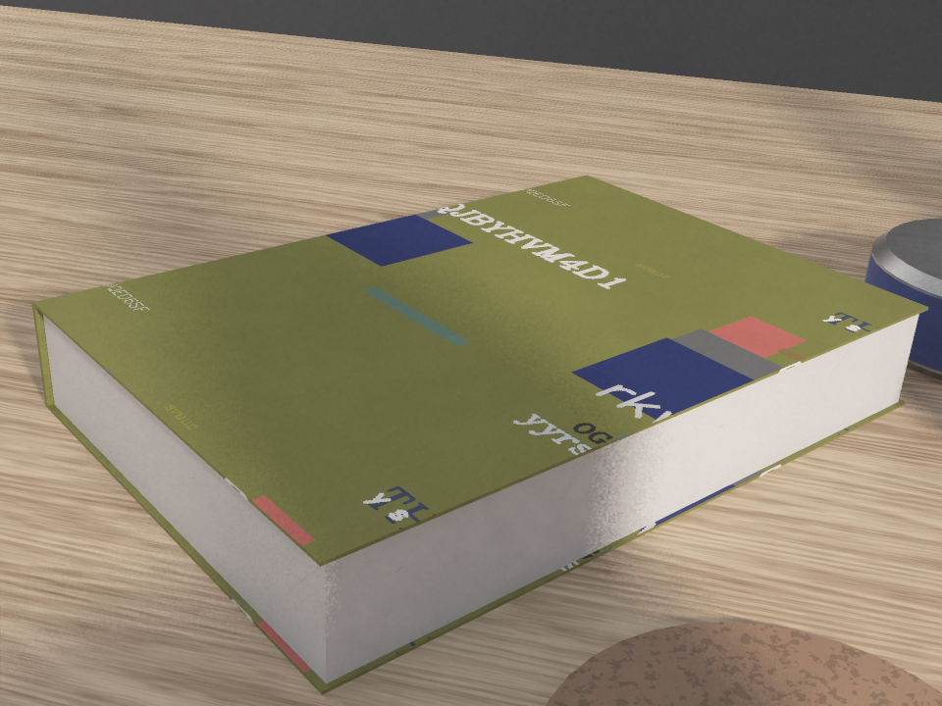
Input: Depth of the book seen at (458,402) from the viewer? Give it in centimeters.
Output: 30.2
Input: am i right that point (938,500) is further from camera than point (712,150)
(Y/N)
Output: N
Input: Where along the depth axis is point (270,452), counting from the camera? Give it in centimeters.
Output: 27.6
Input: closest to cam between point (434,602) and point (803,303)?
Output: point (434,602)
